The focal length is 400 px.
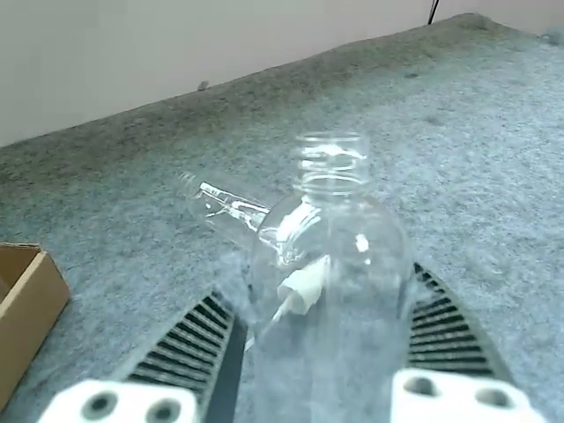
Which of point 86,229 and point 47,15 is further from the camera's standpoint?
point 47,15

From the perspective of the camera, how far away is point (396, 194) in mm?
309

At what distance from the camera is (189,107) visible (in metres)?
0.431

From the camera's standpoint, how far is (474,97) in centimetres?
42.1

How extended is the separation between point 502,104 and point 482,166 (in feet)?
0.392

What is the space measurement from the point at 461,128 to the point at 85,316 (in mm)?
347

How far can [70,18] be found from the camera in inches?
14.04

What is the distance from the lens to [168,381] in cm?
8.5

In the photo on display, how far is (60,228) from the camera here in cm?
29.8

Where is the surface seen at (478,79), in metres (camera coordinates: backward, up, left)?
(-0.451, 0.147, -0.223)

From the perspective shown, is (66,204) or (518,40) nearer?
(66,204)

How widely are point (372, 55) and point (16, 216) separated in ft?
1.429

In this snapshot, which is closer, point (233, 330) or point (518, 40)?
point (233, 330)

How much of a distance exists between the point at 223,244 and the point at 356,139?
0.169 m

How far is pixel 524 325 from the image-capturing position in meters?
0.221

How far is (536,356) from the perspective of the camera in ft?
0.678

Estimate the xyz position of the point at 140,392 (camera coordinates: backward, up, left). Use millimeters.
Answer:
(-77, -35, 27)

